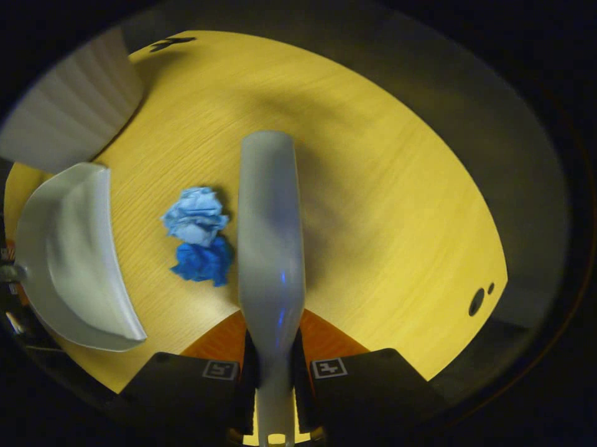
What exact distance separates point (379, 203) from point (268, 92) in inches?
6.45

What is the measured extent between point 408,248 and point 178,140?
24.6 centimetres

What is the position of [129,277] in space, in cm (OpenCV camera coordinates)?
(-16.1, 5.9, 13.2)

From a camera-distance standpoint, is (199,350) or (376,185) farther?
(376,185)

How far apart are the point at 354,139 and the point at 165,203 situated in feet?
0.607

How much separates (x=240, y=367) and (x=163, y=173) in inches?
6.89

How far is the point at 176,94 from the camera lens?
0.475ft

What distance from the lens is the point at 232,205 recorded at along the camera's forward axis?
0.495 ft

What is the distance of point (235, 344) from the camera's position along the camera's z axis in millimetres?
79

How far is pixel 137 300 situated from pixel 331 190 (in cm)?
22.0

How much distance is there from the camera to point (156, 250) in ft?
0.457

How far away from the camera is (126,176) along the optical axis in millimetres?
133

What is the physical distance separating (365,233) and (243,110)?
6.71 inches

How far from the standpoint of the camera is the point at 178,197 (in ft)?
0.469

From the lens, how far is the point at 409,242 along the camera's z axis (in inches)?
6.80

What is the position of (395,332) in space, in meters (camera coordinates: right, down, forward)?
(0.114, 0.132, 0.168)

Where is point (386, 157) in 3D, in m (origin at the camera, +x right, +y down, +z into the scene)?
(0.090, -0.074, 0.174)

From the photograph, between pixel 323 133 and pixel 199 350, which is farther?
pixel 323 133

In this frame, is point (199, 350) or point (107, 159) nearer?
point (199, 350)

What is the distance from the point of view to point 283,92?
163mm

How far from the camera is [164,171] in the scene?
0.462ft
